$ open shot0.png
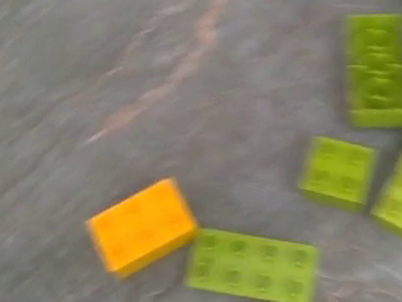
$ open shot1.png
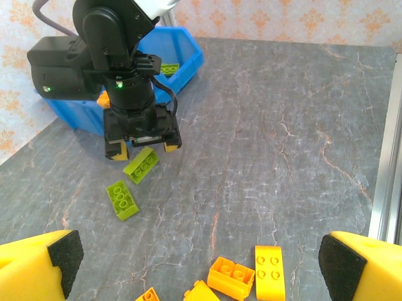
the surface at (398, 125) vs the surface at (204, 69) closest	the surface at (398, 125)
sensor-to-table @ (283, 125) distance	0.464 m
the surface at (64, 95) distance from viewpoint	0.287 m
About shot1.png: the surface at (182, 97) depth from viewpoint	0.590 m
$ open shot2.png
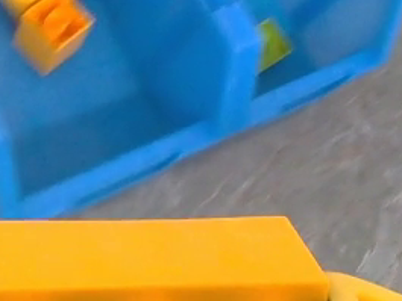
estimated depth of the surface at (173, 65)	0.380 m
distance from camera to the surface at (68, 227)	0.084 m
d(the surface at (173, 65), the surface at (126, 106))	0.050 m
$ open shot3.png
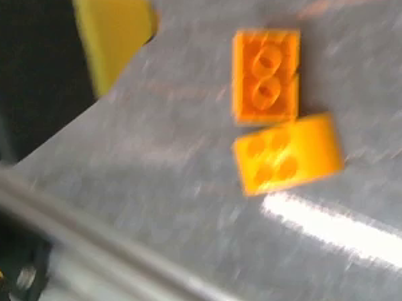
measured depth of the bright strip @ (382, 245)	0.273 m
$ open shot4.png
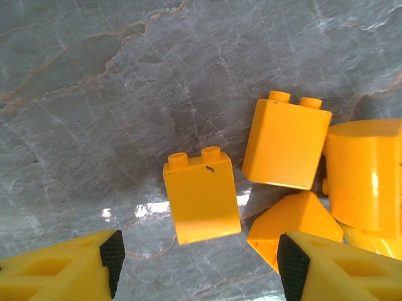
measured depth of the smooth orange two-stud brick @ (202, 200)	0.115 m
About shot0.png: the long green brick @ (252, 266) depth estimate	0.306 m
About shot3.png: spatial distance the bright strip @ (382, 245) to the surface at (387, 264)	0.010 m
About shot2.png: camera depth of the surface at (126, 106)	0.409 m
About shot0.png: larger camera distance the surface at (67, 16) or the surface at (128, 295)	the surface at (67, 16)
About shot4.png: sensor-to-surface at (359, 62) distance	0.123 m
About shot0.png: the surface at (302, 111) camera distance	0.347 m
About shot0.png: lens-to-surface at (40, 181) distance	0.358 m
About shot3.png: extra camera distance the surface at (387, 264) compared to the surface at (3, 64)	0.118 m
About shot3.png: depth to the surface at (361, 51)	0.266 m
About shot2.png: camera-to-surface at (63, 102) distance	0.390 m
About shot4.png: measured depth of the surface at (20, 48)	0.108 m
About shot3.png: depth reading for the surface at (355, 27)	0.266 m
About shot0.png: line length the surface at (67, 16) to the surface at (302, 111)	0.167 m
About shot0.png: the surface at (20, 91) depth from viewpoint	0.384 m
